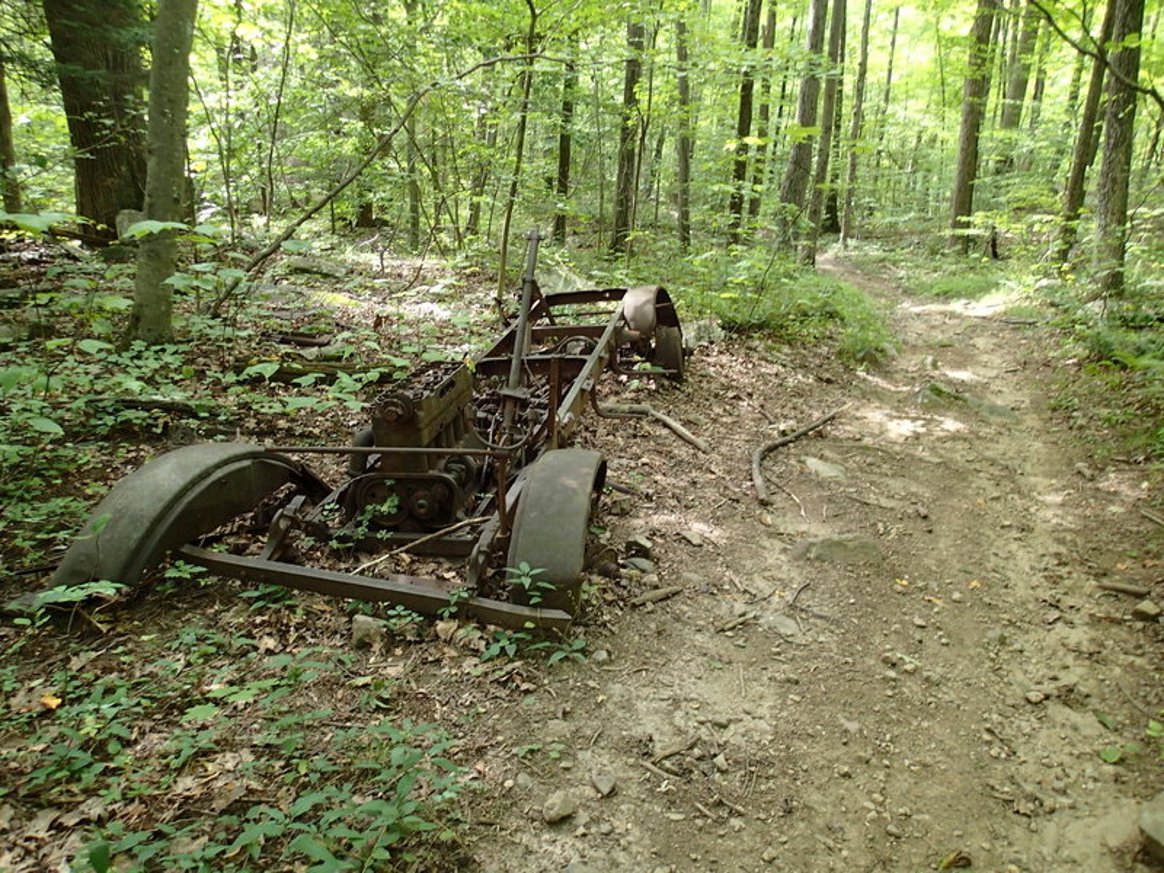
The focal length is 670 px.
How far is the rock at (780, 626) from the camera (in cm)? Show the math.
Edge pixels: (768, 617), (798, 635)
Real size ≈ 19.2 cm
Size in the image = √((798 - 768)² + (635 - 617)²) = 35 px
Depth = focal length · real size / size in the image = 670 · 19.2 / 35 = 367.5 cm
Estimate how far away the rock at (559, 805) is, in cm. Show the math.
Edge pixels: (542, 807), (577, 807)
Real size ≈ 12.9 cm
Size in the image = 577 - 542 = 35 px
Depth = focal length · real size / size in the image = 670 · 12.9 / 35 = 246.9 cm
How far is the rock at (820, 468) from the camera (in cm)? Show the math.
Edge pixels: (802, 460), (845, 475)
Real size ≈ 38.1 cm
Size in the image = √((845 - 802)² + (475 - 460)²) = 46 px
Depth = focal length · real size / size in the image = 670 · 38.1 / 46 = 554.9 cm
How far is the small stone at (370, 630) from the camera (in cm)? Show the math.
Edge pixels: (351, 632), (386, 632)
Real size ≈ 16.5 cm
Size in the image = 386 - 351 = 35 px
Depth = focal length · real size / size in the image = 670 · 16.5 / 35 = 315.9 cm
